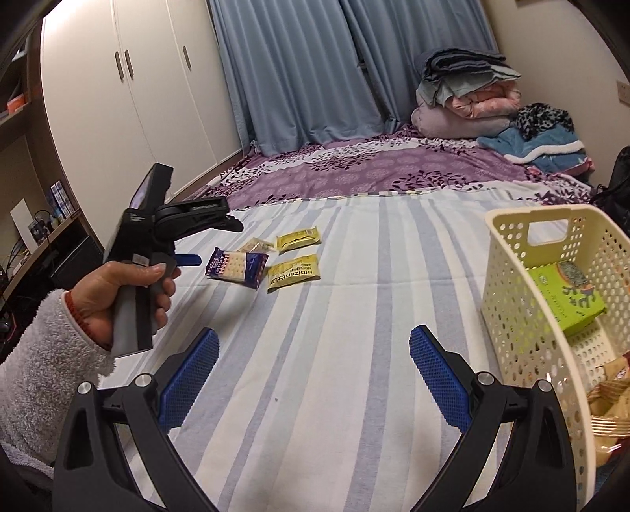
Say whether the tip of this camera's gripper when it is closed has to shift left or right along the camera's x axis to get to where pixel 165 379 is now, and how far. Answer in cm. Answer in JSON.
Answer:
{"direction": "left", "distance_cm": 5.4}

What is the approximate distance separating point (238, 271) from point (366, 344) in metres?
0.222

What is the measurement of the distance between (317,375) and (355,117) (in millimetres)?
1492

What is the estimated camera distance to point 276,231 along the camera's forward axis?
50.0 centimetres

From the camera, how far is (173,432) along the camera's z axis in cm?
16.8

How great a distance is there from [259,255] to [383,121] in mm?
1352

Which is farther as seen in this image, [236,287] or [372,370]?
[236,287]

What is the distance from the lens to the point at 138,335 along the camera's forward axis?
16.2 cm

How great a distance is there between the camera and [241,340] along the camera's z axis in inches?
10.56

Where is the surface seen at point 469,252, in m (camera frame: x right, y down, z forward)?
(0.215, -0.010, 0.287)

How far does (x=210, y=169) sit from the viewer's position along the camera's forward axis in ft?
4.137

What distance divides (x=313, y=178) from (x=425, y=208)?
599 mm

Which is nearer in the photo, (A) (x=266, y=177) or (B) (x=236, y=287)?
(B) (x=236, y=287)

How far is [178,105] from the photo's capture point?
3.107 feet

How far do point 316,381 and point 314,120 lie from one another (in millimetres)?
1549

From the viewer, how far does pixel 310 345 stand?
240 mm

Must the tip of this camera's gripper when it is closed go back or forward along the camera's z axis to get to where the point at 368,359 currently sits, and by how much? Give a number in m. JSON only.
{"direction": "forward", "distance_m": 0.080}

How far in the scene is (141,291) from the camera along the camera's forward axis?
0.184 metres

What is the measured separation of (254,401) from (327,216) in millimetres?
384

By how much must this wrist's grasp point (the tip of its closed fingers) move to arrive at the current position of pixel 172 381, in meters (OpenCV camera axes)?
(-0.051, 0.006, -0.063)

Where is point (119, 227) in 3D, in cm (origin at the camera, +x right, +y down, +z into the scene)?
(-17.6, -2.9, 16.6)

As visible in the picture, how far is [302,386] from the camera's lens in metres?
0.202

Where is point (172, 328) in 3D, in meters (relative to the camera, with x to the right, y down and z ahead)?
(-0.214, 0.104, 0.310)

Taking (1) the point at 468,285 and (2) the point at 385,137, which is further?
(2) the point at 385,137

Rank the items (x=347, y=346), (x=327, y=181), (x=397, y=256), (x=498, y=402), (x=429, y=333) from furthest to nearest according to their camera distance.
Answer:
(x=327, y=181), (x=397, y=256), (x=347, y=346), (x=429, y=333), (x=498, y=402)

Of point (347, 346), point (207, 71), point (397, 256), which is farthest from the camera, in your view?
point (207, 71)

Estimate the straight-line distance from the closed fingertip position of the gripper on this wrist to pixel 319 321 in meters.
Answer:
0.140
